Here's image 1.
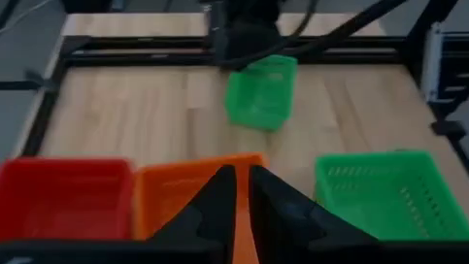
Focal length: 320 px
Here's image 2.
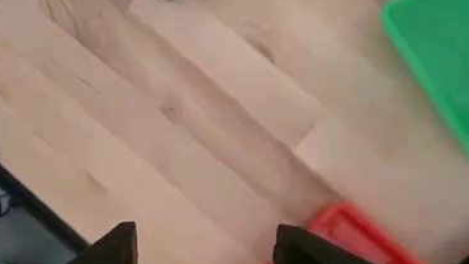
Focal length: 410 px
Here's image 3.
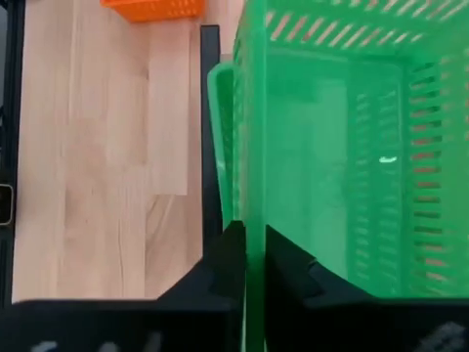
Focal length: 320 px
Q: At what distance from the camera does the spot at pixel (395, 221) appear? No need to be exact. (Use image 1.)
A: 0.32m from the camera.
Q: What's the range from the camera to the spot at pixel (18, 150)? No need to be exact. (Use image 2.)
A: Depth: 0.38m.
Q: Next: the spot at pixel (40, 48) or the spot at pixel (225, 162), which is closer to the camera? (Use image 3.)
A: the spot at pixel (225, 162)
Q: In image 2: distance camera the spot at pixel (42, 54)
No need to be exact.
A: Around 0.37m.
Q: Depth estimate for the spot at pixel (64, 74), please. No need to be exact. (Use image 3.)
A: 0.36m from the camera.
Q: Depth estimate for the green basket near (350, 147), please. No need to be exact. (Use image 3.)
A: Roughly 0.21m from the viewpoint.
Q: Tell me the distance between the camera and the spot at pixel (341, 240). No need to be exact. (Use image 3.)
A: Somewhere near 0.20m.
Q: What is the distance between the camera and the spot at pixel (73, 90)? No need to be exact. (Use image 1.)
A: It's roughly 0.59m from the lens.
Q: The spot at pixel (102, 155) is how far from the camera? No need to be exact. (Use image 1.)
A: The depth is 0.51m.
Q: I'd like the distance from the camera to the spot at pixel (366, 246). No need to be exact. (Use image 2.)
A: Looks like 0.37m.
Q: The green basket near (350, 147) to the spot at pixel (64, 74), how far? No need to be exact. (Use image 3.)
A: Around 0.33m, point to point.
